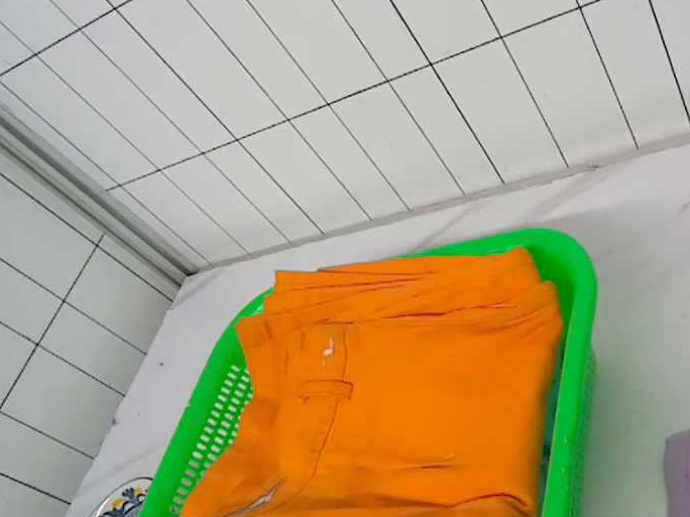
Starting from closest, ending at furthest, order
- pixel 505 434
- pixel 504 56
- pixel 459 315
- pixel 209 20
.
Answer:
1. pixel 505 434
2. pixel 459 315
3. pixel 504 56
4. pixel 209 20

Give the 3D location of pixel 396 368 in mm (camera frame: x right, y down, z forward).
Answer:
(40, 75, 504)

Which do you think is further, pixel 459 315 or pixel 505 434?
pixel 459 315

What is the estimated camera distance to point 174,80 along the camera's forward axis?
2.639 feet

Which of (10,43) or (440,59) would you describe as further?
(10,43)

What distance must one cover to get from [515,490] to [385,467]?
0.107 m

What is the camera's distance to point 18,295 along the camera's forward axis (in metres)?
0.939

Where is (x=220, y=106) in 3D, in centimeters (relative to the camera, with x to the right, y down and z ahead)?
(-12.0, -14.9, 80.9)

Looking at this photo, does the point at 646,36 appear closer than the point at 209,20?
Yes

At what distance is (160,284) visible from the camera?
106.4 centimetres

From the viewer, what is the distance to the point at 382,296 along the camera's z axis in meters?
0.536

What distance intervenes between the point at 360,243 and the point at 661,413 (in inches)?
17.17

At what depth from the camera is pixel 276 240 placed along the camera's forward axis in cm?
95.2

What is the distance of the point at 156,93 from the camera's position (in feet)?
2.727

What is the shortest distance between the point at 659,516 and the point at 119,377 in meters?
0.766

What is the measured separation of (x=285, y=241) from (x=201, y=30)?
287 millimetres

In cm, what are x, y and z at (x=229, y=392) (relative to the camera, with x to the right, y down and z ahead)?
(-9.3, 11.2, 64.5)

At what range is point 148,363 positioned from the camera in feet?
3.192

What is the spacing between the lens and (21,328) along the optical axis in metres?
0.936

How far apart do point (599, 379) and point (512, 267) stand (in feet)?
0.377

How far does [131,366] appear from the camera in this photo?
1013mm

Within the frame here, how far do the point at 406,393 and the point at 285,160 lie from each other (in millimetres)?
409

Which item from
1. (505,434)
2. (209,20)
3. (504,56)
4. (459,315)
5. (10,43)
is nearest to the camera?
(505,434)
